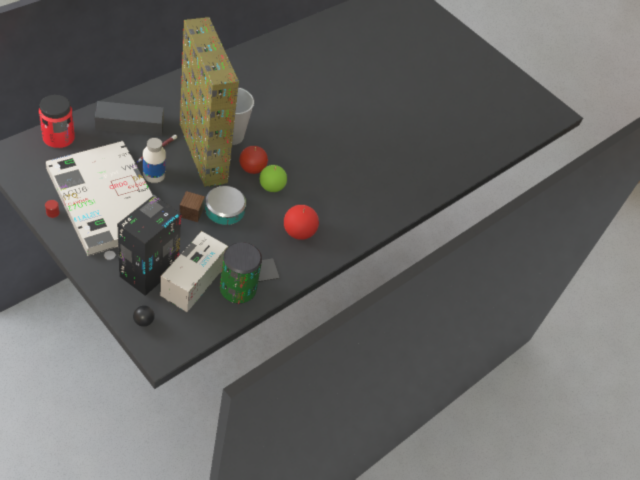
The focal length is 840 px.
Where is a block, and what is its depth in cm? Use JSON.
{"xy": [129, 118], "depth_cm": 185.7}
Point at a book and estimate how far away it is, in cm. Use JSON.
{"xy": [98, 192], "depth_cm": 173.8}
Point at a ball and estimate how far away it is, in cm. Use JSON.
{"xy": [143, 316], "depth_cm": 156.1}
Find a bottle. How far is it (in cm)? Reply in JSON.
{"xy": [154, 161], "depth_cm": 175.8}
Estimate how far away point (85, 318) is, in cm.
254.6
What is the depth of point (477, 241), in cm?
152.3
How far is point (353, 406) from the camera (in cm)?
175.6
